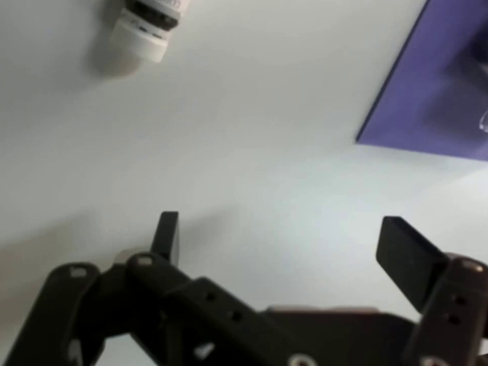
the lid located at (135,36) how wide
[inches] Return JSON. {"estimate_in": 0.5}
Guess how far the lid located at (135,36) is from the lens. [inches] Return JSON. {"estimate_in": 5.6}
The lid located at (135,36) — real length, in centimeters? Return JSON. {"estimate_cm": 2.1}
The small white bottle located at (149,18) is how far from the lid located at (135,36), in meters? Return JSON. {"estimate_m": 0.009}
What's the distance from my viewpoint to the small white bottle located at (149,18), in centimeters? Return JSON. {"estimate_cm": 14.0}
